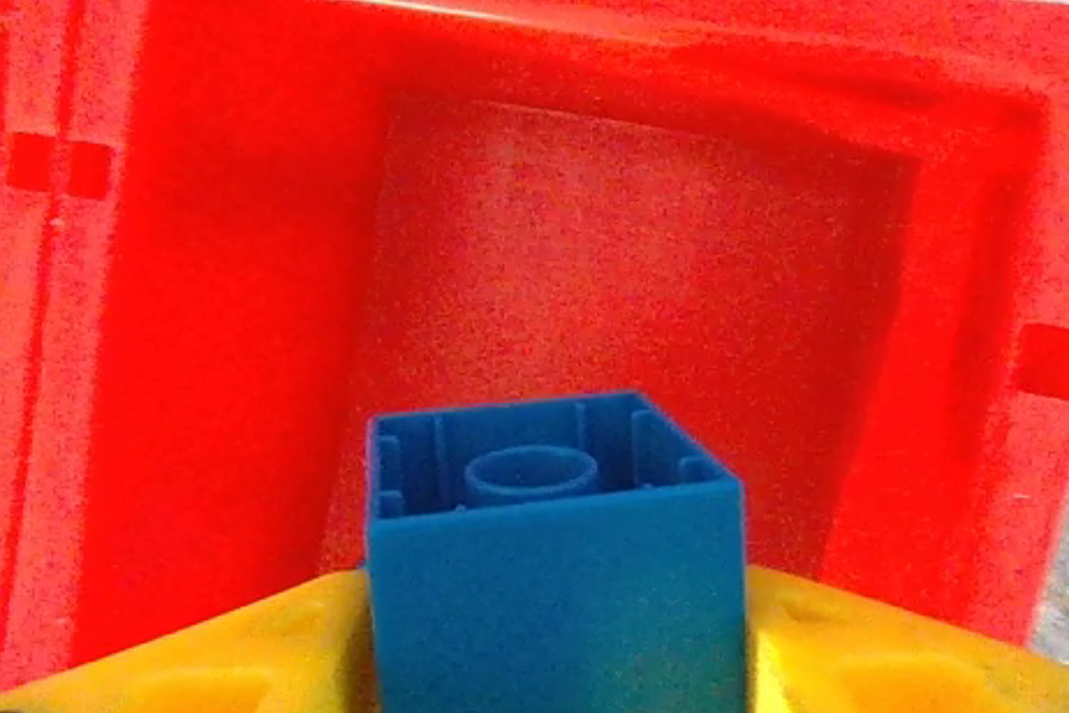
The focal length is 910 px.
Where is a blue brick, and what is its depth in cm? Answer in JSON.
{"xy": [558, 603], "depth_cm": 7.3}
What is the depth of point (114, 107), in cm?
11.0
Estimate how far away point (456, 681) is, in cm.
7.3
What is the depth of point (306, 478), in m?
0.175
